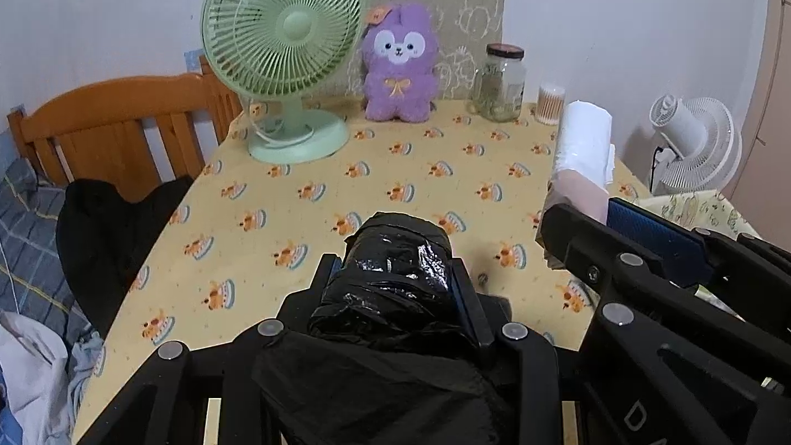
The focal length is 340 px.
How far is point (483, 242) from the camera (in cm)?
36.2
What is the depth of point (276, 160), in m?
0.50
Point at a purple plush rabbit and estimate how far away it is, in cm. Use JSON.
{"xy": [399, 48], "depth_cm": 57.4}
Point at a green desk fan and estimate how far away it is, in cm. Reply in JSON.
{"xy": [282, 16], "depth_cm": 35.0}
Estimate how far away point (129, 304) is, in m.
0.27
